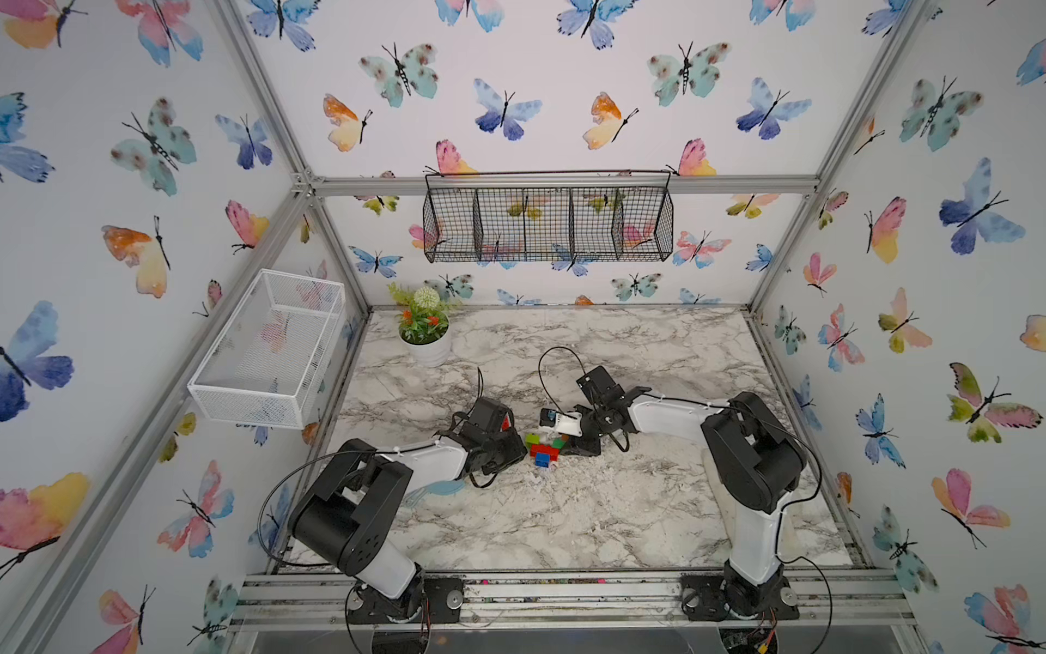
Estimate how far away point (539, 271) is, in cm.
118.8
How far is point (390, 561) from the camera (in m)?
0.579
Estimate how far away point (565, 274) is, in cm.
118.8
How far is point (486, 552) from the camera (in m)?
0.813
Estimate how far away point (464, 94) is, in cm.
82.8
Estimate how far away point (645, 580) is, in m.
0.786
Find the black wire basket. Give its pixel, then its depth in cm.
(554, 215), 99.0 cm
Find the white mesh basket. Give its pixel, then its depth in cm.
(274, 350), 88.4 cm
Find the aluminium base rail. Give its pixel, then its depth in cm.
(836, 598), 77.0 cm
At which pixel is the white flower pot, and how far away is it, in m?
(430, 353), 1.046 m
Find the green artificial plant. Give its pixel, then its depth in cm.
(423, 318), 98.8 cm
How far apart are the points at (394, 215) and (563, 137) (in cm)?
45.5
